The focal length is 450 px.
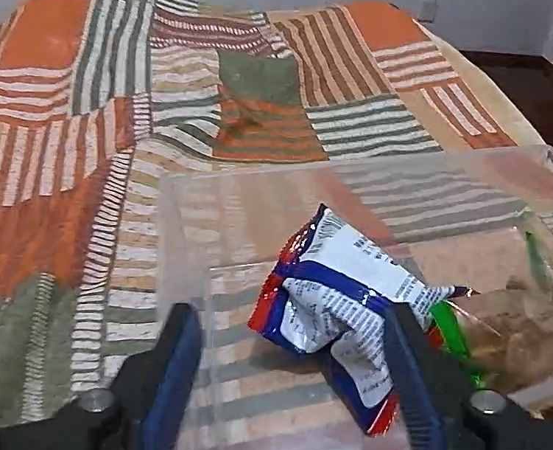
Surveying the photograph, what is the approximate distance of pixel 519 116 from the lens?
53.8 centimetres

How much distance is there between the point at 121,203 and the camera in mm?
338

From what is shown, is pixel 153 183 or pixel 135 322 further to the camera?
pixel 153 183

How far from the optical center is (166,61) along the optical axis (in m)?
0.505

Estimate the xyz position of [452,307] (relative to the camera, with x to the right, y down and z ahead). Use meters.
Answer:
(0.083, 0.040, 0.202)

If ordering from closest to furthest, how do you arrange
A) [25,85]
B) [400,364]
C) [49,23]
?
[400,364]
[25,85]
[49,23]

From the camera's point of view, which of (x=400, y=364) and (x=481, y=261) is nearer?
(x=400, y=364)

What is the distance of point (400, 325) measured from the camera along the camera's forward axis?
10.5cm

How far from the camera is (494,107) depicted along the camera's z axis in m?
0.528

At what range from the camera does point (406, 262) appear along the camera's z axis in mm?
289

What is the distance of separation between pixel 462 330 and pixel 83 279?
0.227 meters

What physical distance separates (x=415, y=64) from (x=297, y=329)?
0.487m

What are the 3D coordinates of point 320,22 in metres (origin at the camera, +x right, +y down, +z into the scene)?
(0.067, -0.313, 0.652)

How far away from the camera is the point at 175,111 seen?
45.2 cm

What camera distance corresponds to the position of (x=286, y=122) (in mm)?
506

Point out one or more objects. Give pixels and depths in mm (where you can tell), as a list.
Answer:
- patchwork quilt (35,136): 456 mm
- clear green-edged pastry pack (507,327)
- clear plastic bin (190,239)

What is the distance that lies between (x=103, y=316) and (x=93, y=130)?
0.263 metres

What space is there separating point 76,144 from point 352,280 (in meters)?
0.360
